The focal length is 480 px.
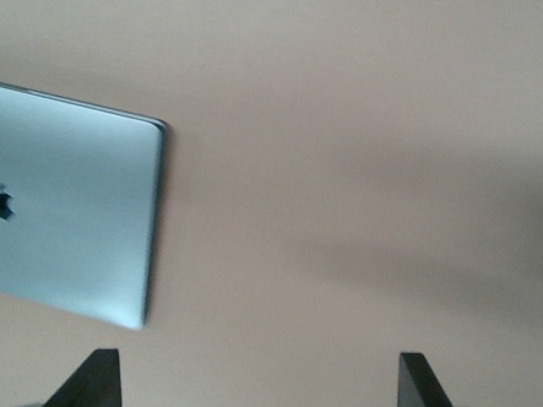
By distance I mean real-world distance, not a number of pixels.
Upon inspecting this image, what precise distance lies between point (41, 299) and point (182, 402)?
0.179 m

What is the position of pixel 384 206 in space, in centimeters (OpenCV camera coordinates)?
(9.7, 0.2, 40.2)

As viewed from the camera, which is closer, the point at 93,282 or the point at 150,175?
the point at 150,175

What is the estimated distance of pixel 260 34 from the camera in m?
0.376

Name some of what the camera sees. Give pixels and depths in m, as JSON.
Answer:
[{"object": "laptop", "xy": [23, 201], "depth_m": 0.453}]

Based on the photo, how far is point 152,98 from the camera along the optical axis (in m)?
0.408

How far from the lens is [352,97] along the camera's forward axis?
14.90 inches

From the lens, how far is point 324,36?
1.205 feet

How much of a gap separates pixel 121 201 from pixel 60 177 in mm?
61

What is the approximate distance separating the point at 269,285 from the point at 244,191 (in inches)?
3.65

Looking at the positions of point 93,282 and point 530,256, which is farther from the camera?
point 93,282

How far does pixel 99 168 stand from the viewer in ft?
1.405

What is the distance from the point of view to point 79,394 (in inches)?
4.92

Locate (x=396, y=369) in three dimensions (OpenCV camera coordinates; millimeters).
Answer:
(120, 159, 451)

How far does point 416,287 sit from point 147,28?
0.320 meters

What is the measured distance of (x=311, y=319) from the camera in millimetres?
450

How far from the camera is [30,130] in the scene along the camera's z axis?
42.9 centimetres
